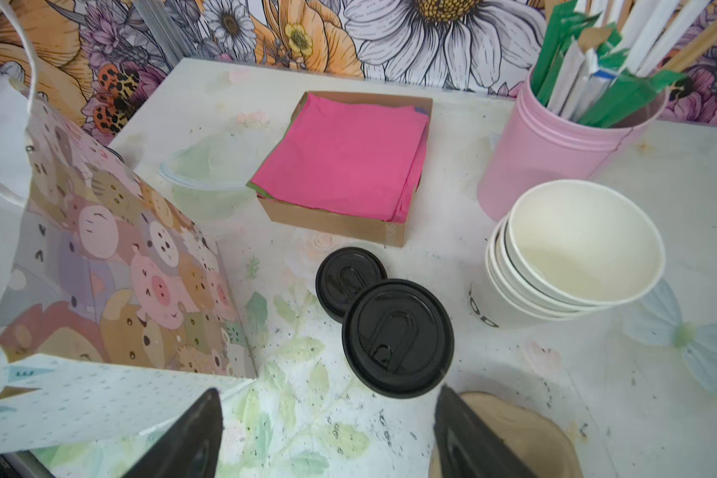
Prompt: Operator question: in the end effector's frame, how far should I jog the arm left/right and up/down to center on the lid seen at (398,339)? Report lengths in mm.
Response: right: 53 and down: 73

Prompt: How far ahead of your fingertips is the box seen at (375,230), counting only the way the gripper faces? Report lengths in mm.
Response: 269

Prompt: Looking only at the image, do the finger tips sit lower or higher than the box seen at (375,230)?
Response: lower

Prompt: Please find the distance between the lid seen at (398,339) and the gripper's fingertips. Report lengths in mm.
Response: 134

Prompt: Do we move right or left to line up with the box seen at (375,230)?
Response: right

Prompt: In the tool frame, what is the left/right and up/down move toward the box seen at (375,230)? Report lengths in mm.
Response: right: 59 and down: 66

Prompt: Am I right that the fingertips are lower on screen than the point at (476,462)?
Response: no

